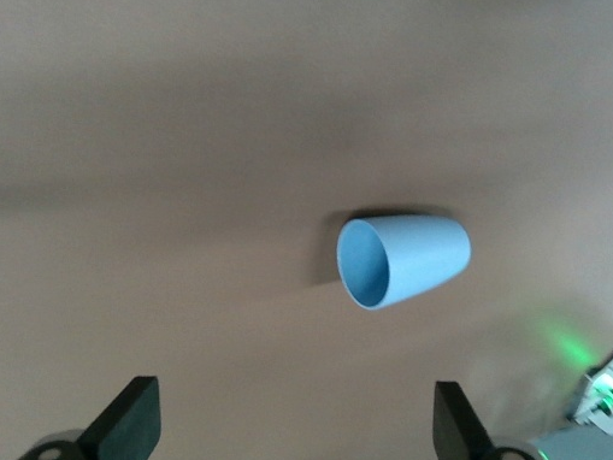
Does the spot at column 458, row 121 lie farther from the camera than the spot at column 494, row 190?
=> no
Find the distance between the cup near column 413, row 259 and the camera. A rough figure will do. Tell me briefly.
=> 38 cm from the camera.
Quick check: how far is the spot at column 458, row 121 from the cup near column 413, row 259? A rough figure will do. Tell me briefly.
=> Somewhere around 13 cm.
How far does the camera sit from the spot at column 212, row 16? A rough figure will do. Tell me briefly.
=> 29 cm or so.
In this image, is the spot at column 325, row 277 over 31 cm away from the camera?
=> yes
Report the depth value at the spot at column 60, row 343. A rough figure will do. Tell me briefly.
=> Maybe 36 cm.
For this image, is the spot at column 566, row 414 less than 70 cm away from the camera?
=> no
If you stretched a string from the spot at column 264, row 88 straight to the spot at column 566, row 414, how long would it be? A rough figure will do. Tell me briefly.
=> About 96 cm apart.
